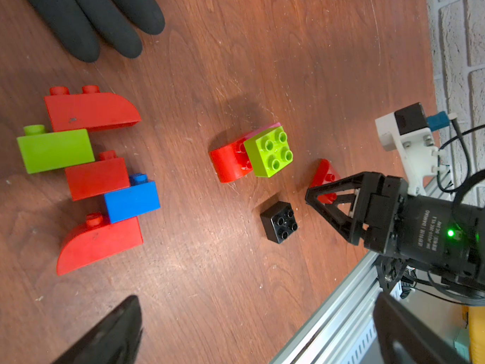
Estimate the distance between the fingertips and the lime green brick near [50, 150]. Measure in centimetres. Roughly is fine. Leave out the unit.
14
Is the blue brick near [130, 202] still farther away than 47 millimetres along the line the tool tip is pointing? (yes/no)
yes
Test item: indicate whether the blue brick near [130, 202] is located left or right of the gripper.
left
